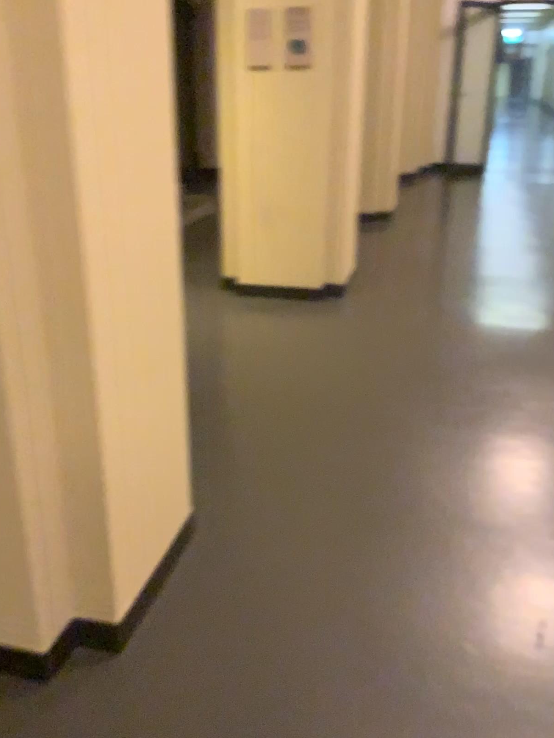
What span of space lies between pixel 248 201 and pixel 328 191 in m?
0.49

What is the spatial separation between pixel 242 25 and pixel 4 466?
343 centimetres

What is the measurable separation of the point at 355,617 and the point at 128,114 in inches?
56.6

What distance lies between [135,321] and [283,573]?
34.3 inches

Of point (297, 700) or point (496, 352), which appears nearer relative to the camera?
point (297, 700)

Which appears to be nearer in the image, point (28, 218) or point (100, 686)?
point (28, 218)

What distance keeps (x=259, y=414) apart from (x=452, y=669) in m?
1.54

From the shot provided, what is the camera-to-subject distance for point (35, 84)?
4.68ft

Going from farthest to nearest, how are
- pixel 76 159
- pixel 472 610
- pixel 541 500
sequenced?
pixel 541 500
pixel 472 610
pixel 76 159

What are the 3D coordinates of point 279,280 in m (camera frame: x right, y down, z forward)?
(0.02, -0.57, 4.75)

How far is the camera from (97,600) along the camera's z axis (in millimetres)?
1871

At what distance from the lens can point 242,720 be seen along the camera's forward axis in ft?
5.64

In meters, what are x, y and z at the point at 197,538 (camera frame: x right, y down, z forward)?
(-0.25, 0.54, 2.37)

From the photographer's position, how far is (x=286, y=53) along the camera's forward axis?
4.28 meters

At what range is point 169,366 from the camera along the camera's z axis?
6.81 ft

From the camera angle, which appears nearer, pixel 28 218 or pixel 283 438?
pixel 28 218

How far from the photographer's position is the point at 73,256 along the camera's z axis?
62.9 inches

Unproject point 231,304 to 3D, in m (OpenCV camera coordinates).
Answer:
(-0.29, -0.41, 4.68)

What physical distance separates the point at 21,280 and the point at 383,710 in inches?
49.9

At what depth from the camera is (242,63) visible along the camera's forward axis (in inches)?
169

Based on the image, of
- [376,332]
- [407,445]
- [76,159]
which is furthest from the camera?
[376,332]

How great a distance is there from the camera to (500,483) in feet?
8.89

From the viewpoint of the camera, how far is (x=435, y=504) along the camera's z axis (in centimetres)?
258
